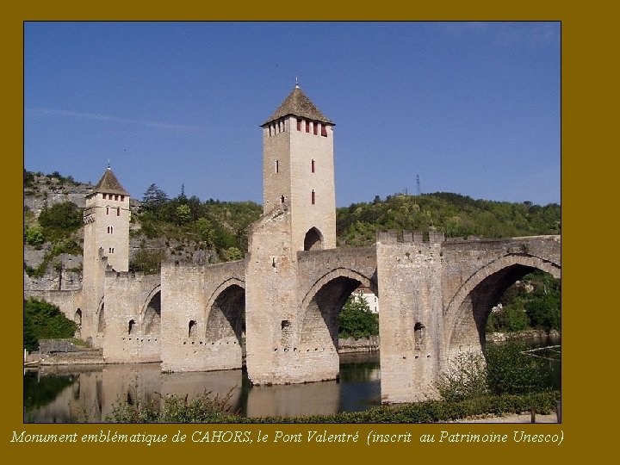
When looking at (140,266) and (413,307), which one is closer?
(413,307)

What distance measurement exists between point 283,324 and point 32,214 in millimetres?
54775

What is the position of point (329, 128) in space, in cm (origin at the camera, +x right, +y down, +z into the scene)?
(85, -456, 3083)

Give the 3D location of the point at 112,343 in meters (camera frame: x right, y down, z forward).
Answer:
(-11.74, 6.58, 41.18)

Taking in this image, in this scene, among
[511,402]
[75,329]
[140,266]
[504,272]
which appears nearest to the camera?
[511,402]

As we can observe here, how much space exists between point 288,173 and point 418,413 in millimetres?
13455

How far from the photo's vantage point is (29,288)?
193 ft

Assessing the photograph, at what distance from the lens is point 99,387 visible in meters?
31.4

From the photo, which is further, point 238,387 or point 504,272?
point 238,387

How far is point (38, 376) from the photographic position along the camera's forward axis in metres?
35.5

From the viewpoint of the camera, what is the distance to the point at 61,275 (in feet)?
200

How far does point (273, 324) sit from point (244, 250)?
47.2m

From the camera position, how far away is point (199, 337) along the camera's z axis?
36327 mm

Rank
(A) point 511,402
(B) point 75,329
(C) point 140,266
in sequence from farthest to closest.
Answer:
(C) point 140,266
(B) point 75,329
(A) point 511,402

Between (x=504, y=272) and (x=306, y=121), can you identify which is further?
(x=306, y=121)

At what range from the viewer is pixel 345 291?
29.5 meters

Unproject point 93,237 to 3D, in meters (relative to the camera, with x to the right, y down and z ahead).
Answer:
(-14.82, 0.32, 47.38)

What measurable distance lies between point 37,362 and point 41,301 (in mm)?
11377

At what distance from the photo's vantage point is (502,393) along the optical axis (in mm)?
20746

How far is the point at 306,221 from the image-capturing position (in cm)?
2969

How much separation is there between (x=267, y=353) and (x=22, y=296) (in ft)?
59.9

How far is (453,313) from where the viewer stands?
23636mm

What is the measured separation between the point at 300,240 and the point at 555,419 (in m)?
14.9
